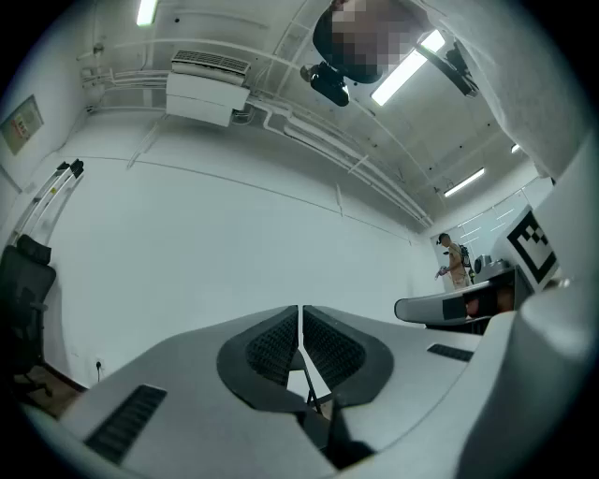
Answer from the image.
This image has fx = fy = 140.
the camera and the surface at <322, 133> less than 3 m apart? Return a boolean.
True
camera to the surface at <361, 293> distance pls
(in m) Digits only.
1.50
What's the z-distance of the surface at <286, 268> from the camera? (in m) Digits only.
1.18
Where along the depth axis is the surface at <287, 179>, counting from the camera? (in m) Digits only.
1.58
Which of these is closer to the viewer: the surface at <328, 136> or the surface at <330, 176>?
surface at <328, 136>
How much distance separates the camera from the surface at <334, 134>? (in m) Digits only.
1.61
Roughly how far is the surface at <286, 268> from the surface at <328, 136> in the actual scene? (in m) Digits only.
1.51
